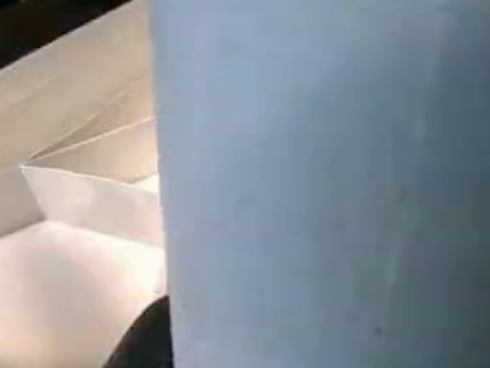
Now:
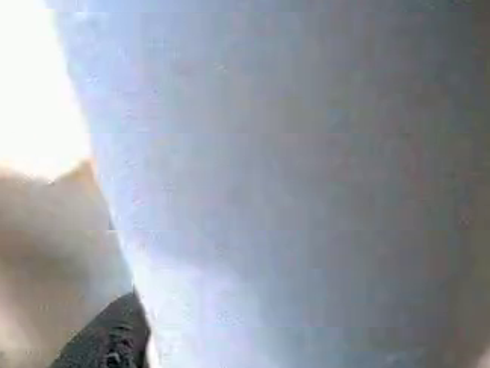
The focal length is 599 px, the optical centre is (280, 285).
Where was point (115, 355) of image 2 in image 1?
on the gripper
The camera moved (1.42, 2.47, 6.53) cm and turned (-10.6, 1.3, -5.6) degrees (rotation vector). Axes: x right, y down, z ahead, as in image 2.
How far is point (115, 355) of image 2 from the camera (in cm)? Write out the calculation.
Match in image 1: it moves with the camera, so can't triangulate
Depth ≈ 8.0 cm
